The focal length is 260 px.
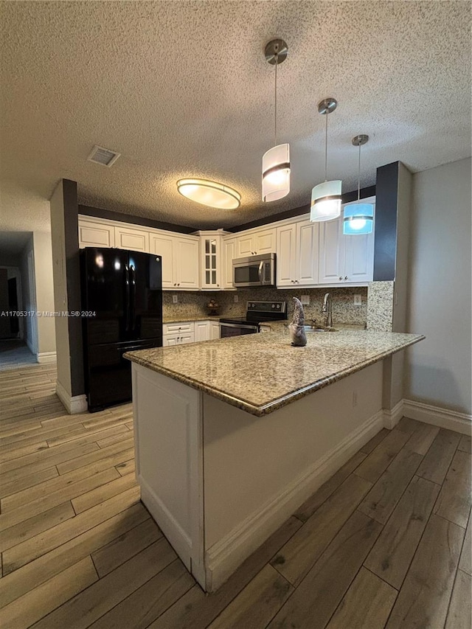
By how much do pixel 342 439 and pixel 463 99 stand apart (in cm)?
242

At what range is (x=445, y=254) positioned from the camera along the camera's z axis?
2486mm

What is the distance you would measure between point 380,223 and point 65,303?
3434 millimetres

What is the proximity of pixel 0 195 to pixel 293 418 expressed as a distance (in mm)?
4050

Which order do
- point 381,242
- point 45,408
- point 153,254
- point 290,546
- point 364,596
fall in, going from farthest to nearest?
point 153,254, point 45,408, point 381,242, point 290,546, point 364,596

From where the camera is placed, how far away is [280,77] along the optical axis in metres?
1.44

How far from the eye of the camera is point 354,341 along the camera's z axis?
1877mm

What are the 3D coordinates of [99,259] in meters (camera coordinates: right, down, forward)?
(-1.47, -0.59, 2.79)

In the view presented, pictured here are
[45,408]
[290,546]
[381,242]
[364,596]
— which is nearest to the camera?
[364,596]

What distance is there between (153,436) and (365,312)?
2.75 meters

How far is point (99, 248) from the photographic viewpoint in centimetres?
277

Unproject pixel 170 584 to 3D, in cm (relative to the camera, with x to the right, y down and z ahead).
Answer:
(-29, 120, 115)

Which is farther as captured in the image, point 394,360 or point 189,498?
point 394,360

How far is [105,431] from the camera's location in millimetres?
2482

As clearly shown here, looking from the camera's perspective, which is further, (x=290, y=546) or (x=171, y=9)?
(x=290, y=546)

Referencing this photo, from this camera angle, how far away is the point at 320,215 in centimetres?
172

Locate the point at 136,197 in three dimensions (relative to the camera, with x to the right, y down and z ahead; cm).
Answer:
(-124, -145, 321)

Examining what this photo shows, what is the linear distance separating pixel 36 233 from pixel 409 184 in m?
5.99

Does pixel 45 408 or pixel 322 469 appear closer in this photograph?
pixel 322 469

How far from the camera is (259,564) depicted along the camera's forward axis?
4.04 feet

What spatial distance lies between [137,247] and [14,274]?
21.5 ft

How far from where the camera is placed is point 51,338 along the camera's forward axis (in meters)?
5.24

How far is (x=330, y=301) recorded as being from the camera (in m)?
2.55
